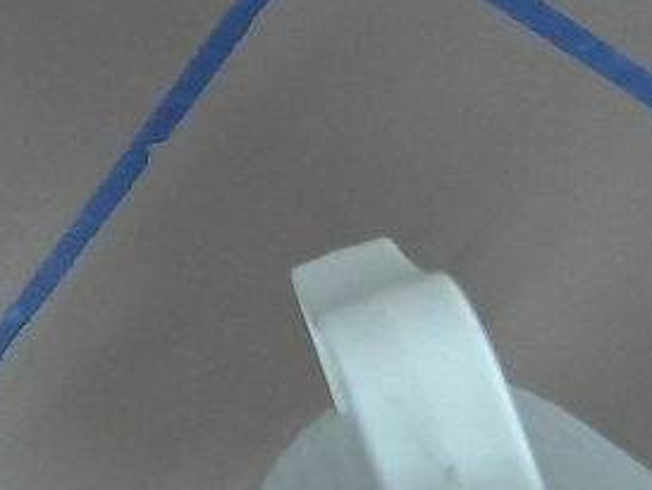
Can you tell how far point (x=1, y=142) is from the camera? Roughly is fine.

Roughly 34 centimeters.

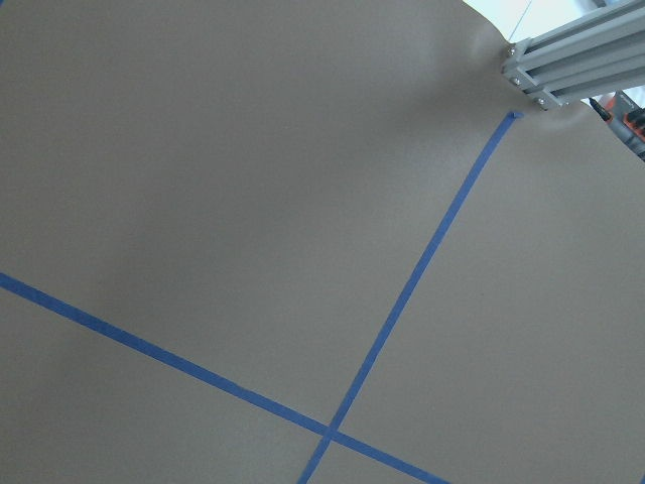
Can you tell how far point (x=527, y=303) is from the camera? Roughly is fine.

Roughly 48 centimeters.

